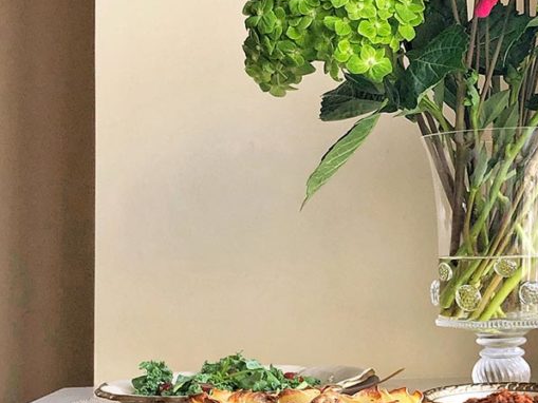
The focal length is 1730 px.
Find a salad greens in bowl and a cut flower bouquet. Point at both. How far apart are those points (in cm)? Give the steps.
Salad greens in bowl: at (215, 373), depth ≈ 181.3 cm
Cut flower bouquet: at (513, 25), depth ≈ 181.9 cm
Gap across the image ≈ 48.1 cm
Depth gap = 181.9 − 181.3 = 0.6 cm
Straight-line distance = √(gap across the image² + depth gap²) = √(48.1² + 0.6²) = 48.1 cm
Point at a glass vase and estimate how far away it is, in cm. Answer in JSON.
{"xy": [502, 236], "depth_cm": 178.6}
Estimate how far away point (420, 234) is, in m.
2.38
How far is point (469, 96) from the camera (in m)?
1.83
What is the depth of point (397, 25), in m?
1.76
